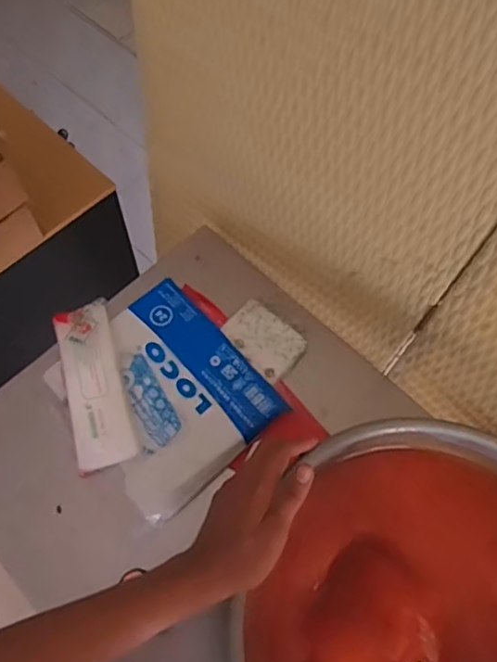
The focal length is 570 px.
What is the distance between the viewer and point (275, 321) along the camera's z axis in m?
0.803

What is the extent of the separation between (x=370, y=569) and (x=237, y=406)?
9.49 inches

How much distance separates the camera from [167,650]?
30.64 inches

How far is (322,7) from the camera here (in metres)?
0.499

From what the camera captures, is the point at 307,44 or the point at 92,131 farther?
the point at 92,131

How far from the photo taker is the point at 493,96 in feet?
1.487

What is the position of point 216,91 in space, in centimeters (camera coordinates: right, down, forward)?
(-4.0, -30.2, 68.6)

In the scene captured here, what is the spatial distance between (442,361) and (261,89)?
0.405m

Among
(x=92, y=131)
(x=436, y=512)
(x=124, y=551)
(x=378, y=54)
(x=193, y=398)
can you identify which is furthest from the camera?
(x=92, y=131)

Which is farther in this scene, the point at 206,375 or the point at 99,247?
the point at 99,247

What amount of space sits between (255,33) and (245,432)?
460 millimetres

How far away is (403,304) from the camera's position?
0.723 metres

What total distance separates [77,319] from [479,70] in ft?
1.788

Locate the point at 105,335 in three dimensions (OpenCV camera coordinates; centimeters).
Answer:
(-19.1, 0.4, 74.8)

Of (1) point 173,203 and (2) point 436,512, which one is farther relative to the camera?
(1) point 173,203

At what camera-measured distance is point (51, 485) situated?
27.81 inches

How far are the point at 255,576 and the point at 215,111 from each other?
0.542 m

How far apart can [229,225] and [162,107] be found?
0.668 ft

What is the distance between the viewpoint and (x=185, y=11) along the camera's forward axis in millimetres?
628

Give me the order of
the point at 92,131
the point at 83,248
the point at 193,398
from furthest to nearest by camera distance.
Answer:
1. the point at 92,131
2. the point at 83,248
3. the point at 193,398

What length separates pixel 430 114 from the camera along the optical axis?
1.659 feet

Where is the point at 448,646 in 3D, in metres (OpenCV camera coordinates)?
(0.187, 0.295, 0.573)

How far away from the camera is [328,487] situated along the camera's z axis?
602mm
